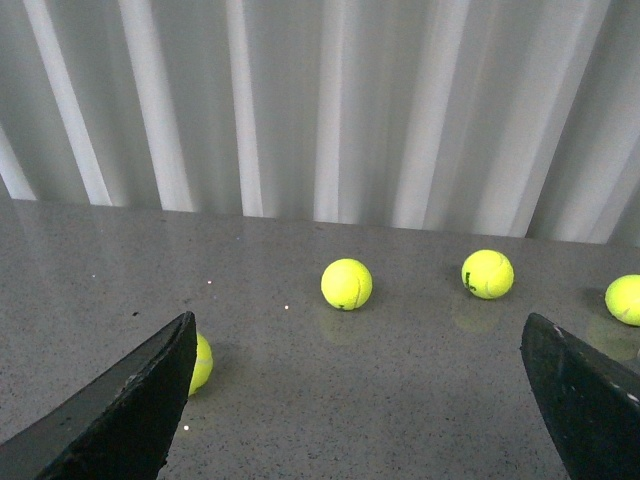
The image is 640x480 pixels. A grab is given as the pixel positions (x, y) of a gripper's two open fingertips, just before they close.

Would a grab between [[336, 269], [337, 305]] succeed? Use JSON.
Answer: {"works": true}

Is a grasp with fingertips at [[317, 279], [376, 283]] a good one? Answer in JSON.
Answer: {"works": true}

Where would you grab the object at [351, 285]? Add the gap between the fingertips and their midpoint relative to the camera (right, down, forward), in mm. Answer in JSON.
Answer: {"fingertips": [[315, 287], [379, 284]], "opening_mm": 87, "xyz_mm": [38, 54, 541]}

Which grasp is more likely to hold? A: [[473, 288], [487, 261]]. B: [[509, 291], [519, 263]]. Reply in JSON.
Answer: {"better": "A", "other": "slips"}

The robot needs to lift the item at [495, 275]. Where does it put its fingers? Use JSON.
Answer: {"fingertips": [[457, 263], [518, 287]]}

